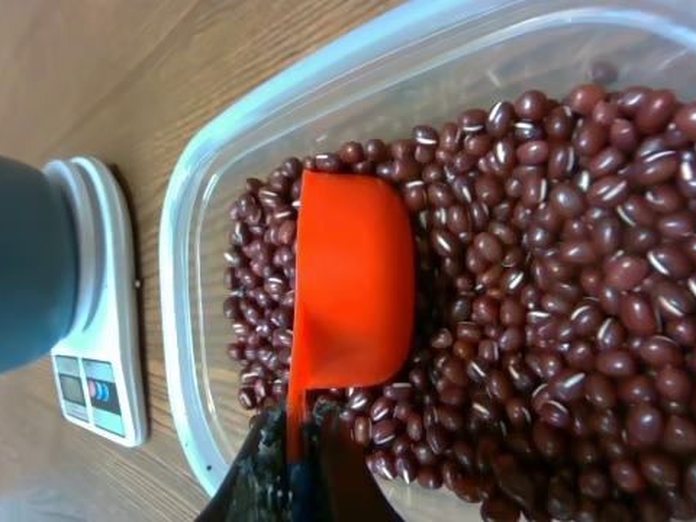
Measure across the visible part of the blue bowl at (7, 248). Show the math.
Physical size ≈ 14.0 cm
Opposite edges: (7, 158), (7, 370)
Apparent size = 370 - 158 = 212 px
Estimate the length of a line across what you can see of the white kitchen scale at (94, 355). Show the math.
Physical size ≈ 21.5 cm
Opposite edges: (83, 158), (101, 436)
Apparent size = √((101 - 83)² + (436 - 158)²) = 279 px
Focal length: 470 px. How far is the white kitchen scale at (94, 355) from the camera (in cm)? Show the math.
Depth = focal length × physical size / apparent size = 470 × 21.5 / 279 = 36.2 cm
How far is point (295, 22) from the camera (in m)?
0.22
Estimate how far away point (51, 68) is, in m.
0.51
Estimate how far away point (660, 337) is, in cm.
8.9
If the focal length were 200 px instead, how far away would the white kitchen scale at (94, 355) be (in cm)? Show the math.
Depth = focal length × physical size / apparent size = 200 × 21.5 / 279 = 15.4 cm
